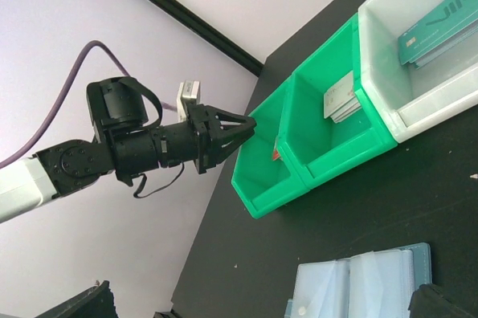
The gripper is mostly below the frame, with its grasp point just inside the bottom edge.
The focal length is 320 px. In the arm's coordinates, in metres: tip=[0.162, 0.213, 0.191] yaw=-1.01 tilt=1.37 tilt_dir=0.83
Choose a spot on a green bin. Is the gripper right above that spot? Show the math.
Green bin: pixel (352, 140)
Spot straight below the gripper: below the image
Offset right in the image ≈ -0.024 m
Offset up in the image ≈ 0.229 m
Image right, in the arm's axes = (cos(yaw), sin(yaw)) = (cos(-1.01), sin(-1.01)) = (0.532, -0.847)
Image up, in the arm's axes = (-sin(yaw), cos(yaw)) = (0.847, 0.532)
Move = offset right * image right + offset up * image up = -0.024 * (0.532, -0.847) + 0.229 * (0.847, 0.532) = (0.181, 0.142) m
Target = tip + move = (0.162, 0.213) + (0.181, 0.142) = (0.343, 0.355) m
Distance to move = sqrt(0.181^2 + 0.142^2) = 0.230 m
Lined up (within 0.02 m)? 0.230 >= 0.02, so no
